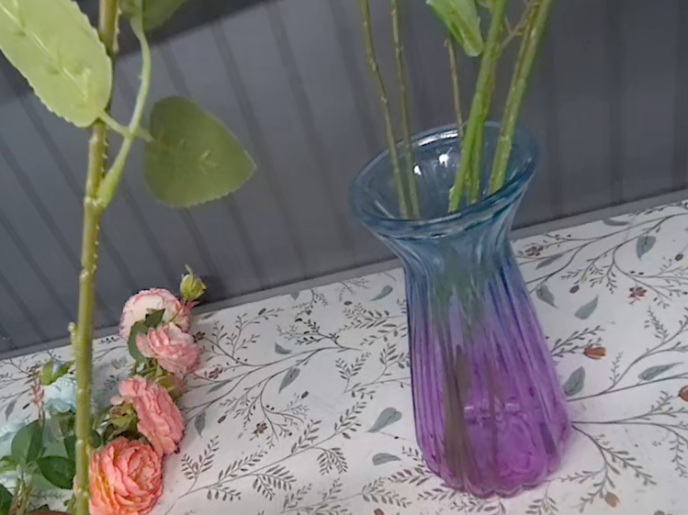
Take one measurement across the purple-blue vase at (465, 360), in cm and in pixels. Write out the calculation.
Actual size: about 22.3 cm
Edge pixels: (439, 130), (481, 495)
Apparent size = sqrt((481 - 439)^2 + (495 - 130)^2) = 367 px
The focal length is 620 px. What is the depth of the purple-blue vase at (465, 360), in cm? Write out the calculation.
Distance from the camera = focal length * actual size / apparent size = 620 * 22.3 / 367 = 37.7 cm
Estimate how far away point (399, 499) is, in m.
0.461
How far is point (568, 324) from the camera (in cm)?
52.5
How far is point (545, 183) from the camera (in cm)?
64.0
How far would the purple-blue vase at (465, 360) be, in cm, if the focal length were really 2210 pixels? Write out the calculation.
Distance from the camera = focal length * actual size / apparent size = 2210 * 22.3 / 367 = 134.3 cm
